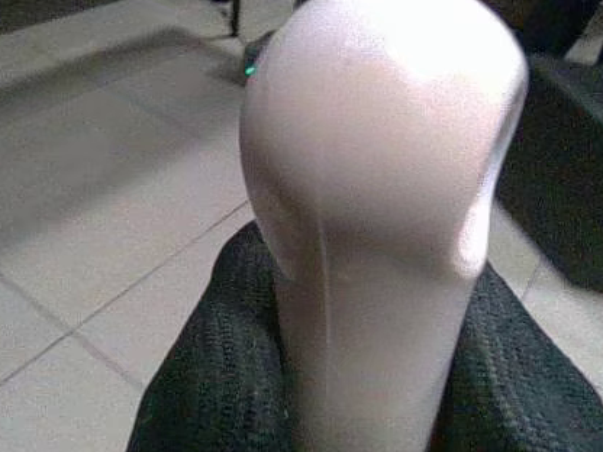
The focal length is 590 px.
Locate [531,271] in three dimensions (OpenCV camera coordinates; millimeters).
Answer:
(400, 80, 1029)

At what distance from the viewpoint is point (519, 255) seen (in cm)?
106.1

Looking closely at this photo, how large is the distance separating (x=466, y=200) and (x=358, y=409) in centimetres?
2.5

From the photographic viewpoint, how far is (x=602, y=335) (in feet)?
3.063

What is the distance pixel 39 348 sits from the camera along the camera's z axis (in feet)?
2.593

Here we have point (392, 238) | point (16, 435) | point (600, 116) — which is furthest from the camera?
point (600, 116)

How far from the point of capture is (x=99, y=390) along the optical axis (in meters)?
0.757

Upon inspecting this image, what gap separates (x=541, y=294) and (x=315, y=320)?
101.7cm

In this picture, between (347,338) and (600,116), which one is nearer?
(347,338)

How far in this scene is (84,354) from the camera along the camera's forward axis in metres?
0.793

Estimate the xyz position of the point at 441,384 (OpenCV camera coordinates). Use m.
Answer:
(0.016, 0.018, 0.066)

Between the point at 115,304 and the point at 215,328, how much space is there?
83.9cm

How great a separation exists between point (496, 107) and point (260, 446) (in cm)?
4.1

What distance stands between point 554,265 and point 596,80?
335mm

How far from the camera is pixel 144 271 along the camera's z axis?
2.984 feet

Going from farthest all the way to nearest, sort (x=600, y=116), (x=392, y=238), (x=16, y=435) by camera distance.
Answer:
(x=600, y=116), (x=16, y=435), (x=392, y=238)

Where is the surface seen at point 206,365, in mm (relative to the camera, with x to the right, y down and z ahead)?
(-10, 15, 62)

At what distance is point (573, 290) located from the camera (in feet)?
3.307

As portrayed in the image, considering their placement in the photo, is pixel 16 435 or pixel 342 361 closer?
pixel 342 361

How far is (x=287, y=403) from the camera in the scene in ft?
0.211

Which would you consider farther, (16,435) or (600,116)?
(600,116)

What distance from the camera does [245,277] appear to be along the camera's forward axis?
0.069 m
